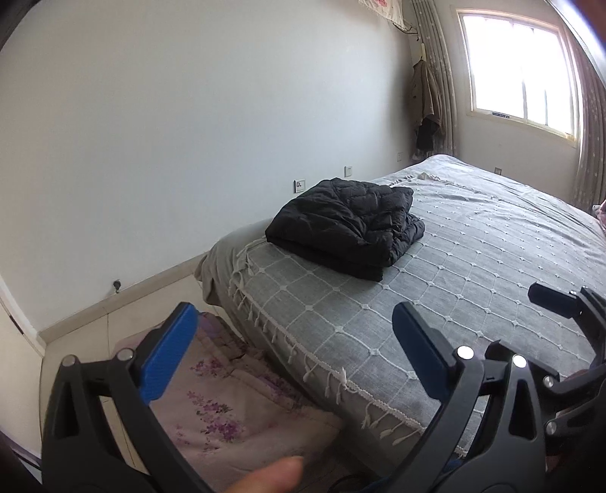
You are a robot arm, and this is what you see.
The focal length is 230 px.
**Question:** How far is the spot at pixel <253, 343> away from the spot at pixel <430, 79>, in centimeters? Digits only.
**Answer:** 255.6

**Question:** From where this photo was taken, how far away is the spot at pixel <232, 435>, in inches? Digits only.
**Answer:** 10.6

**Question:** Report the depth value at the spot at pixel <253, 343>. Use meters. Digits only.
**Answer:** 0.527

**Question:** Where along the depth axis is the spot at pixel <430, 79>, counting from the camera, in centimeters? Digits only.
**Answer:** 156.2

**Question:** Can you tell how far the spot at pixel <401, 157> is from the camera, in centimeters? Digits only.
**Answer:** 216.0

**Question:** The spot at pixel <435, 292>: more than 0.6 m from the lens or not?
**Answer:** Nope

